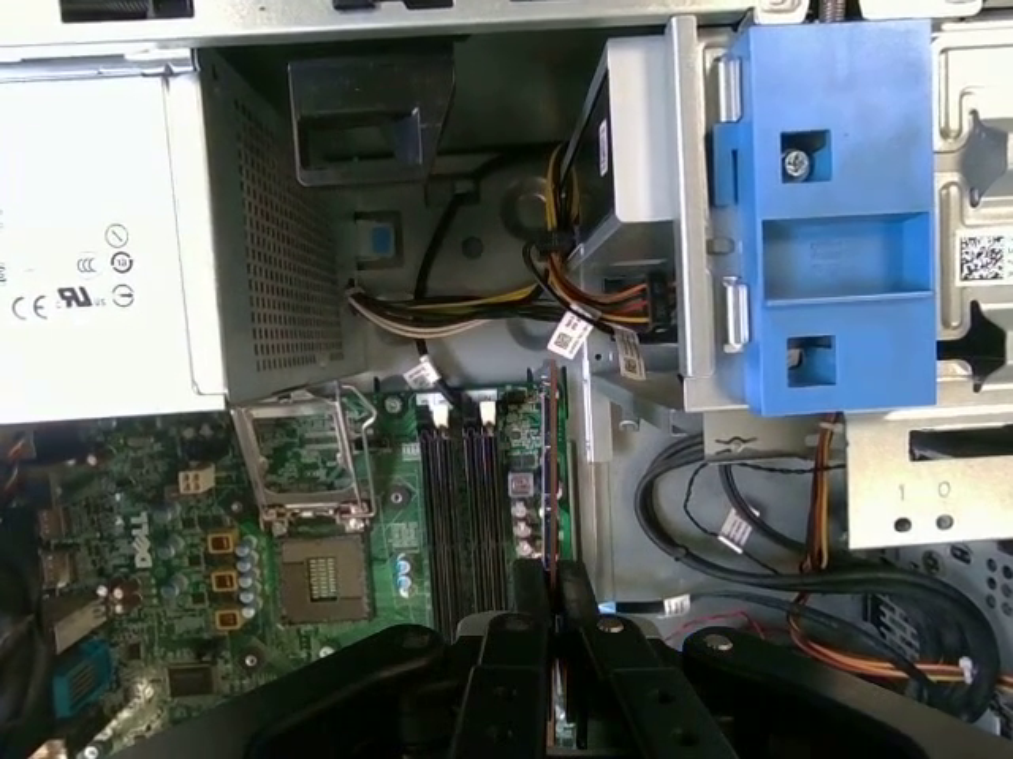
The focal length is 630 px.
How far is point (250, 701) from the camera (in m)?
0.09
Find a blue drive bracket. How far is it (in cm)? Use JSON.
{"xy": [825, 158], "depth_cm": 13.2}
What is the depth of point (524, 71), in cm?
16.3
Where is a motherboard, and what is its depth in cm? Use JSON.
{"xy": [187, 600], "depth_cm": 29.4}
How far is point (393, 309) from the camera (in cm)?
28.3
